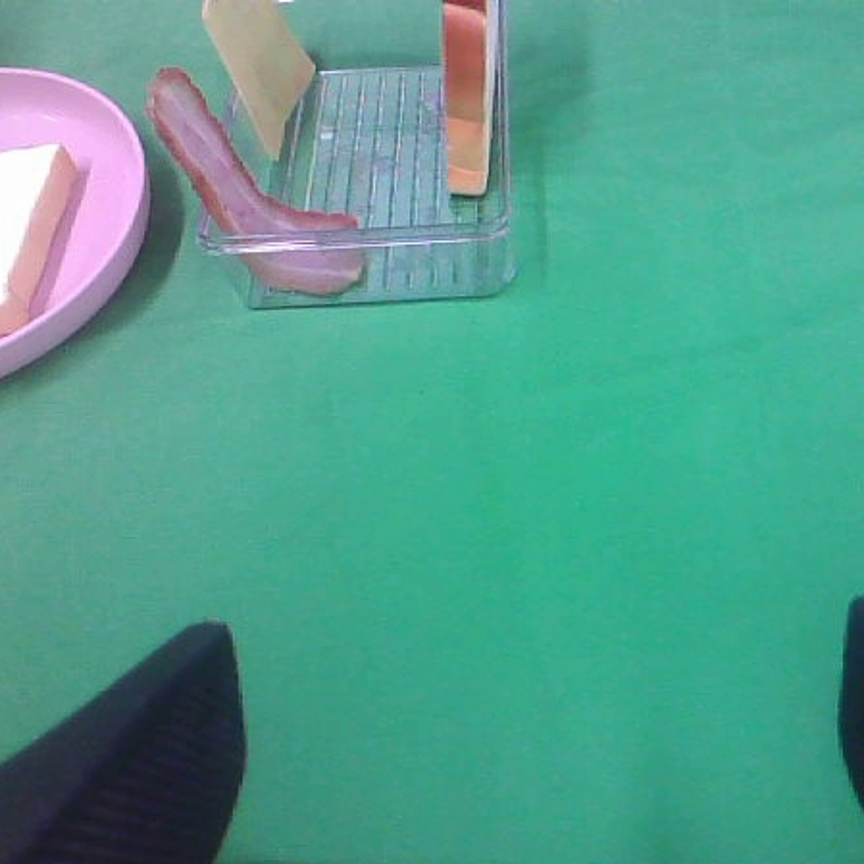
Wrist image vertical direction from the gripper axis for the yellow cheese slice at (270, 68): up
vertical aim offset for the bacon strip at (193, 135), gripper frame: up: 42mm
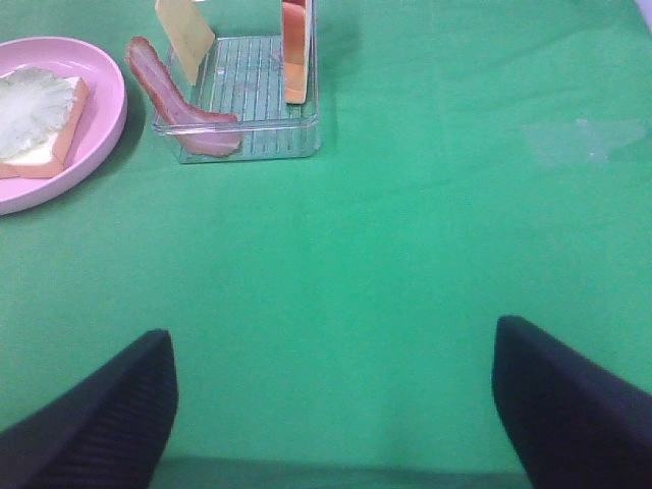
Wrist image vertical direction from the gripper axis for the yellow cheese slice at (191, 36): up
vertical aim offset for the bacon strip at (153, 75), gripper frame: up: 39mm
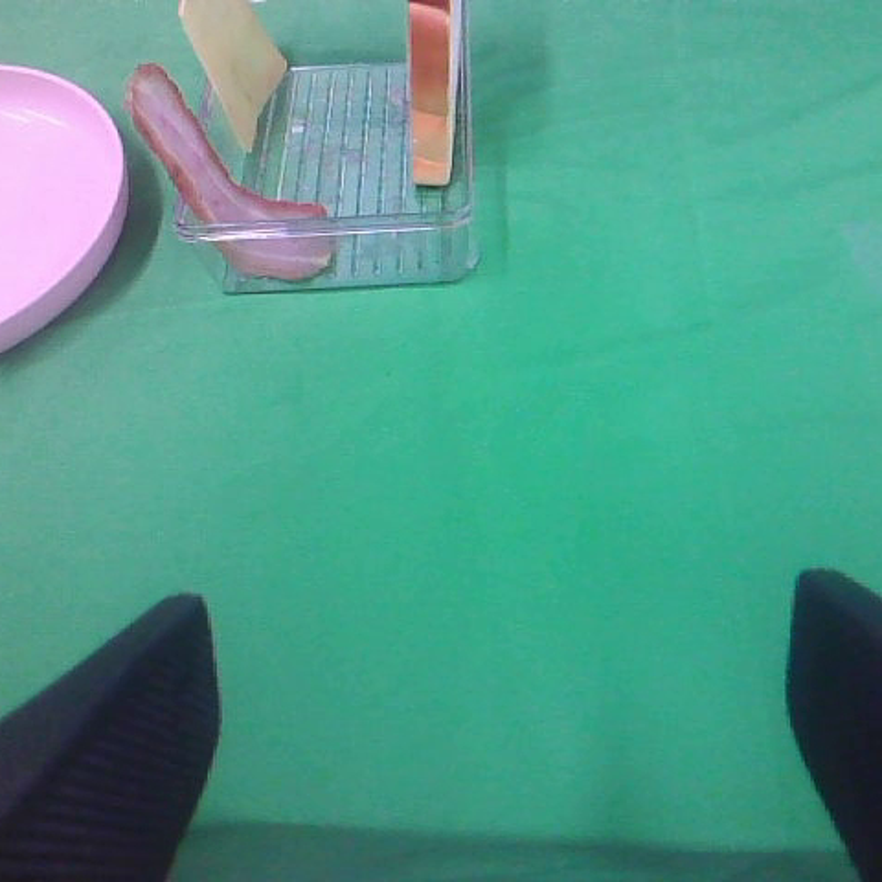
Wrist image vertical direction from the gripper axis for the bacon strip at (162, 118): up
